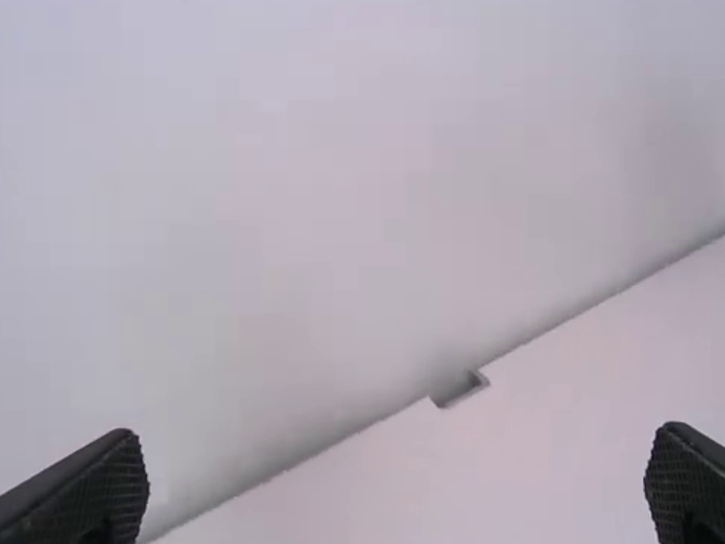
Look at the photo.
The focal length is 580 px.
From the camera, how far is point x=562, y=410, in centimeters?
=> 58.8 cm
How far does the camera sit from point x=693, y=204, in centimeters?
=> 74.7 cm
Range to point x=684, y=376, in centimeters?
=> 58.1 cm
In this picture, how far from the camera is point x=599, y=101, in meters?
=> 0.629 m
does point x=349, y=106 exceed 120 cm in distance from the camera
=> no
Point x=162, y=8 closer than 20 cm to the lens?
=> no
